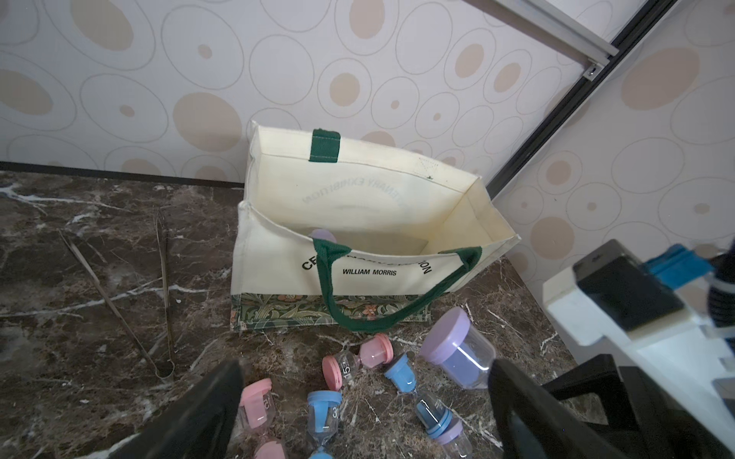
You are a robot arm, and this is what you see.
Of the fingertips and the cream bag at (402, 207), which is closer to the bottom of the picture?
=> The fingertips
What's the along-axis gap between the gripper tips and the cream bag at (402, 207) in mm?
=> 337 mm
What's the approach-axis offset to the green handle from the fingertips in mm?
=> 135 mm
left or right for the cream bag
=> Right
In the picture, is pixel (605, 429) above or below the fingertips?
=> Below
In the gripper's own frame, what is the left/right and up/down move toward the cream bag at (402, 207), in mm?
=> 63 mm to the right, 78 mm down
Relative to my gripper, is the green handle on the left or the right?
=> Left
